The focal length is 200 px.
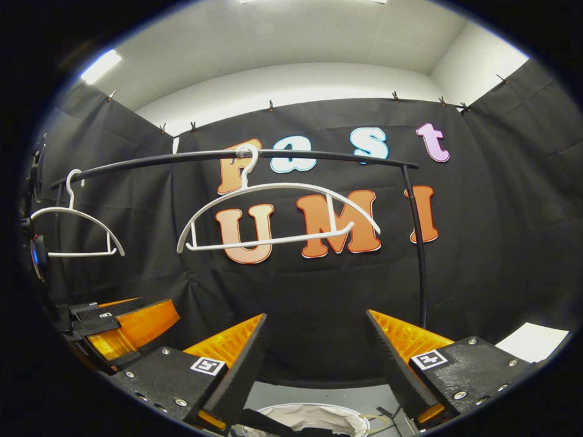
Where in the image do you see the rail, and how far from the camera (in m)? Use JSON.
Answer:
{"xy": [233, 154], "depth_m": 0.345}

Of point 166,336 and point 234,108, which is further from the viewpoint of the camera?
point 234,108

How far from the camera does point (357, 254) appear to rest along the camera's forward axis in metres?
0.889

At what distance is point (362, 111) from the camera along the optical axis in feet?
3.190

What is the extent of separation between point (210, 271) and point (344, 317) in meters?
0.789

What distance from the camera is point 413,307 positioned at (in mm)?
793

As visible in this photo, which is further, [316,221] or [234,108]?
[234,108]

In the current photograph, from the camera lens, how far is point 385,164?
447 mm

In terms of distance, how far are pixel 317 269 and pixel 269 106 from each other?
1.184 metres

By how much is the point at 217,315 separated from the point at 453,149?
1814 millimetres

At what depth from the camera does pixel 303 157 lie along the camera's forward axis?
0.387 m

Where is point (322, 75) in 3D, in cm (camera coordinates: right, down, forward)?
(21.9, -136.4, 124.5)

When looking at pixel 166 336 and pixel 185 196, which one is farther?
pixel 185 196

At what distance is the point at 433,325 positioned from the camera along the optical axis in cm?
77.2

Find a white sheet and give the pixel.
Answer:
[531, 342]

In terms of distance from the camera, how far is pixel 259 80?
1.233 meters

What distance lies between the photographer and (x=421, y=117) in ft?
2.894

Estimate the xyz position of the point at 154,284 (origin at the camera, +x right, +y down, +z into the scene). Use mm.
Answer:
(-744, 384, 820)

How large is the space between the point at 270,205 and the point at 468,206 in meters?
1.108
